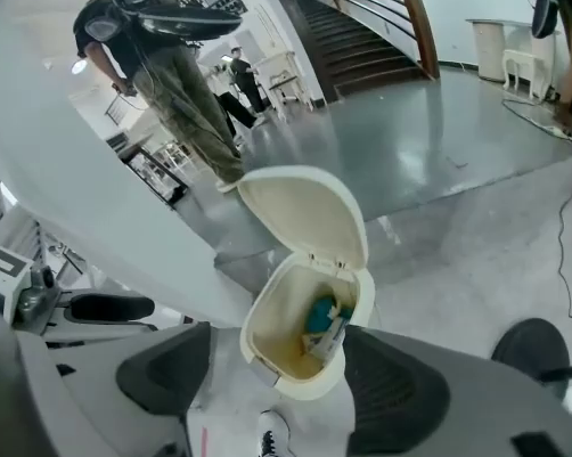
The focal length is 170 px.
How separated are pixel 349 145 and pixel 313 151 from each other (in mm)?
215

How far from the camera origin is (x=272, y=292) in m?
0.363

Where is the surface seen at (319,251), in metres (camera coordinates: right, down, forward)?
(0.070, 0.047, 0.349)

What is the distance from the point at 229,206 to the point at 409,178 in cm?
87.6

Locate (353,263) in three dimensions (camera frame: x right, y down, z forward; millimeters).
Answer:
(127, 65, 304)

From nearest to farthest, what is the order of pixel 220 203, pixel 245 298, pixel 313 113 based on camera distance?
pixel 245 298 → pixel 220 203 → pixel 313 113

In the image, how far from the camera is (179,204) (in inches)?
60.63

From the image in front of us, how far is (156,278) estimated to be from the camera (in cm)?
42.1

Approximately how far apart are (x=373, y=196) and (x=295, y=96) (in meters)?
3.218

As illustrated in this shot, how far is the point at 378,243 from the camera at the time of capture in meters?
0.553

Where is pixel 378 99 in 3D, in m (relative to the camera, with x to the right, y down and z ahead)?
(0.828, -1.149, 1.227)

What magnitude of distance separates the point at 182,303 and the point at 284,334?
1.208 feet

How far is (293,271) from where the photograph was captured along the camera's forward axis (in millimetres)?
396

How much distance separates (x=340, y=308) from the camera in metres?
0.500

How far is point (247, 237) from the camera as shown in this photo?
686mm

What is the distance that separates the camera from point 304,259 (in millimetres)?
376

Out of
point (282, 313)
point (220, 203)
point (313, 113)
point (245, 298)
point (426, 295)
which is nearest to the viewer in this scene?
point (282, 313)

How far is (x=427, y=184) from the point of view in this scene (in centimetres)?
47.7

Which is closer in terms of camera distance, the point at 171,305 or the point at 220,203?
the point at 171,305

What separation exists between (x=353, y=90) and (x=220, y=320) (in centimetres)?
249.8

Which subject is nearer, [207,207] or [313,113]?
[207,207]

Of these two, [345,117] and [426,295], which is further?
[345,117]

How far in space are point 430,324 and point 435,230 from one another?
330mm
